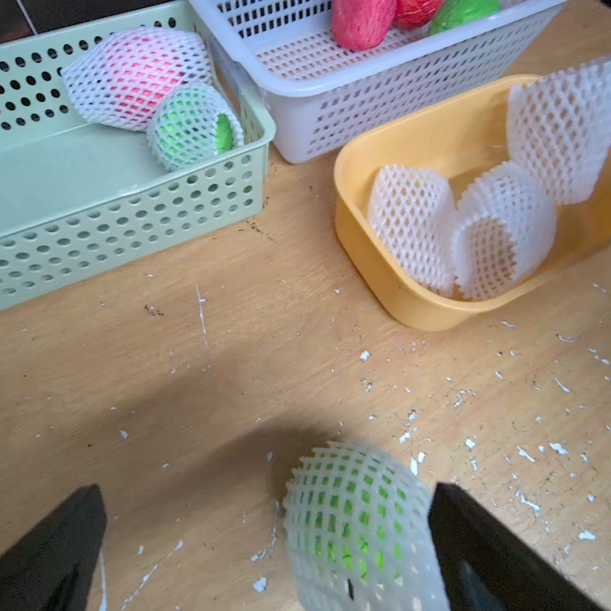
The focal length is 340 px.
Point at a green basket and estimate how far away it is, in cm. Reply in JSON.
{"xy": [46, 198], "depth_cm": 33.6}
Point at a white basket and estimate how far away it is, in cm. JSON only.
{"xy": [331, 92], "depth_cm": 26.1}
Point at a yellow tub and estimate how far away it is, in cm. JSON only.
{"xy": [450, 138], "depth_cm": 32.5}
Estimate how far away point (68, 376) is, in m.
0.267
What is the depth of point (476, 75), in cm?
34.3
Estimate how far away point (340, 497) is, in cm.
16.7
